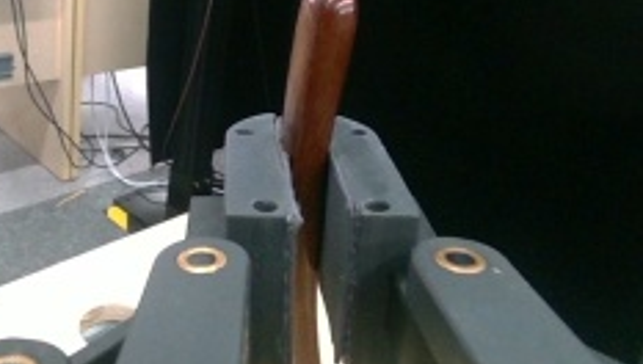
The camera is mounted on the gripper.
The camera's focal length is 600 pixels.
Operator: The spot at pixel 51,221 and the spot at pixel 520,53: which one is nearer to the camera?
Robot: the spot at pixel 520,53
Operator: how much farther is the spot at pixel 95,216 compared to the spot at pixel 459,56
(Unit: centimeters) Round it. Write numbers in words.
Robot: twenty-six centimetres
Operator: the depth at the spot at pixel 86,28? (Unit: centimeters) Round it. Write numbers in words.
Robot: one hundred fifty-one centimetres
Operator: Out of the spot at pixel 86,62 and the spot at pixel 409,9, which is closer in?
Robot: the spot at pixel 409,9
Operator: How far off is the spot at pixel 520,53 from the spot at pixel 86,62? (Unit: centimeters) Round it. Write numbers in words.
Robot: one hundred nine centimetres
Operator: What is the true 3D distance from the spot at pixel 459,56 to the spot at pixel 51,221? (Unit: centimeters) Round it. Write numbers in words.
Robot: one hundred seven centimetres
